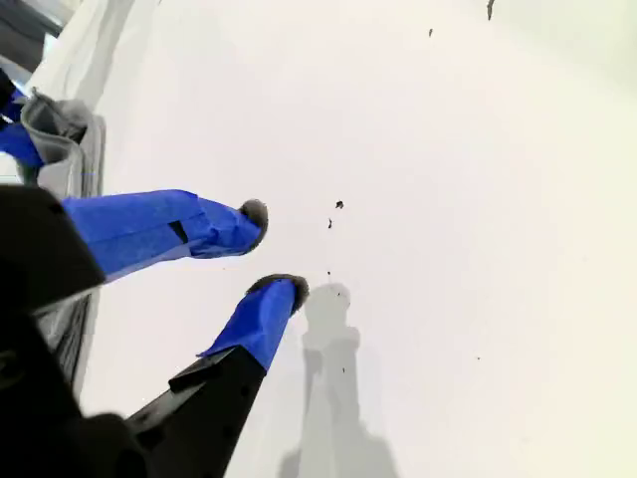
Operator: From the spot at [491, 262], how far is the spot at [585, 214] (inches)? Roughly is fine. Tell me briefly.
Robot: 1 in
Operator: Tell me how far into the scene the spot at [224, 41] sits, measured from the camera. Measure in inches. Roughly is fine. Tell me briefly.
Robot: 11 in or so.
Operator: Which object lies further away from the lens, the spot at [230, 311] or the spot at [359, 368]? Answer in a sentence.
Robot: The farther one is the spot at [230, 311].
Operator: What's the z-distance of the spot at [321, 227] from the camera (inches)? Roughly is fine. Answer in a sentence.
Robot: It's 7 in away.
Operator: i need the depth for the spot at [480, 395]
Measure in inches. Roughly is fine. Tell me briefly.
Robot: Estimated at 5 in.
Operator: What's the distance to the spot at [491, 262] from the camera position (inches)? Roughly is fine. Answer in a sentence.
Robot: It's 5 in away.
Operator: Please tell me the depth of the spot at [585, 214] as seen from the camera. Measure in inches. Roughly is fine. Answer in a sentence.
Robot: That's 5 in.
